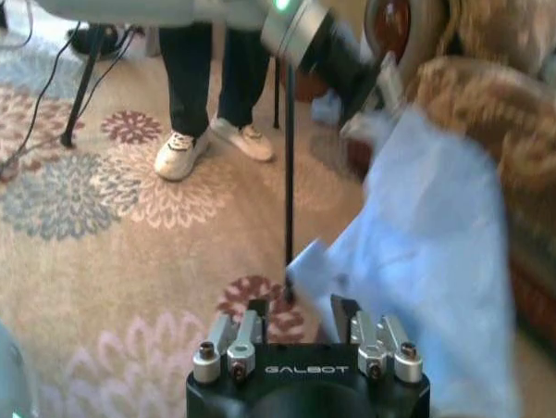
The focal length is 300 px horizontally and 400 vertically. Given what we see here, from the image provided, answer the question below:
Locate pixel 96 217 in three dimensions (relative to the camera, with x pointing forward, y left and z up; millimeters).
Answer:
(789, 474, -16)

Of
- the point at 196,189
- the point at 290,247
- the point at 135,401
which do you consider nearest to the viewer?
the point at 135,401

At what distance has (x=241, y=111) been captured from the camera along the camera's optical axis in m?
1.16

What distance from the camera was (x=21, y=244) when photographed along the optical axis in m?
0.69

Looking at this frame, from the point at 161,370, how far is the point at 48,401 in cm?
17.4

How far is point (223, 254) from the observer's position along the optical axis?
81.5 cm

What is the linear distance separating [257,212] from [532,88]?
78.4 cm

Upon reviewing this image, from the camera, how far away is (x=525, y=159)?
712mm

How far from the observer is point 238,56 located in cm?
105.7

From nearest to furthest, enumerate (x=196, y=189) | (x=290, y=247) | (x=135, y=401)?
(x=135, y=401)
(x=290, y=247)
(x=196, y=189)

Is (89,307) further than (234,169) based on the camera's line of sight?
No

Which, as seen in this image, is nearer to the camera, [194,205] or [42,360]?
[42,360]

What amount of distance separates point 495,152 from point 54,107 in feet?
4.67

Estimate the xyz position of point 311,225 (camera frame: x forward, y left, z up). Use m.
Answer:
(1.012, -0.112, -0.042)

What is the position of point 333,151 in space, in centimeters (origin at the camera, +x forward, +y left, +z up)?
(142.1, -26.2, 20.2)

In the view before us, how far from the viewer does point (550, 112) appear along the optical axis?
0.70 metres

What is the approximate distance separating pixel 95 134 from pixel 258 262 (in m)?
0.68

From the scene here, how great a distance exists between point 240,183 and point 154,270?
418 millimetres

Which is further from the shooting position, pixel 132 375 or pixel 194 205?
pixel 194 205

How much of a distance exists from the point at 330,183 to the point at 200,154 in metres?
0.52

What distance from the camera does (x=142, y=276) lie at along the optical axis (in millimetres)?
701

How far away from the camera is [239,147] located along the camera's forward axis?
1208 mm

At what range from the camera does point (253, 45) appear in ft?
3.38
